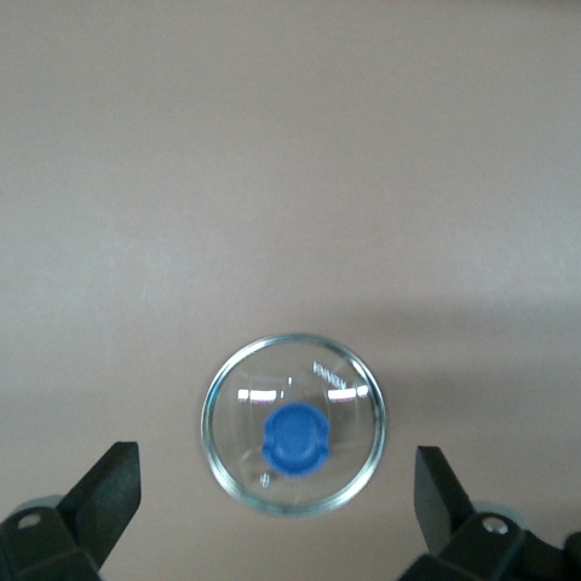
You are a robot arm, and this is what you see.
[INFO] the lid near column 294, row 423 separation from fingertips (centimetres): 22.5
